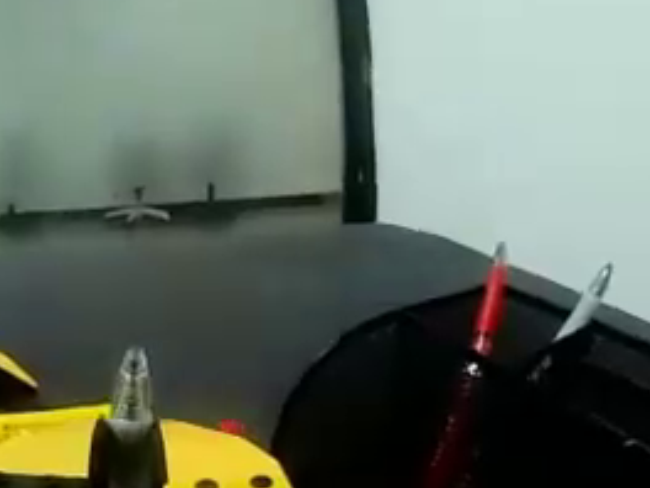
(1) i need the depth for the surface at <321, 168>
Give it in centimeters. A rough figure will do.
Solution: 97cm.
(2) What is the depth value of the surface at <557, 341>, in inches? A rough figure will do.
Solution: 9in.
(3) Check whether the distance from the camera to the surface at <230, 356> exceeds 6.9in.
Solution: Yes.
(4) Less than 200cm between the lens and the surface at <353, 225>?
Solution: Yes.
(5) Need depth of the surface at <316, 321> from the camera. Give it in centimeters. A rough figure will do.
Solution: 50cm.
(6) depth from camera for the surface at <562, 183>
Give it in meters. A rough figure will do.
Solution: 0.57m.
